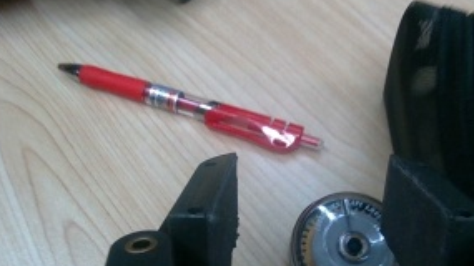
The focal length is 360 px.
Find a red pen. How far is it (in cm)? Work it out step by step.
Location: (190, 107)
Endpoints: (77, 78), (319, 147)
Apparent size = √((319 - 77)² + (147 - 78)²) = 252 px
Actual size ≈ 13.4 cm
Distance from the camera = focal length × actual size / apparent size = 360 × 13.4 / 252 = 19.1 cm
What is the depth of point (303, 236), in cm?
14.9
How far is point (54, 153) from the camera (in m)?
0.176
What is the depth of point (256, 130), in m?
0.180
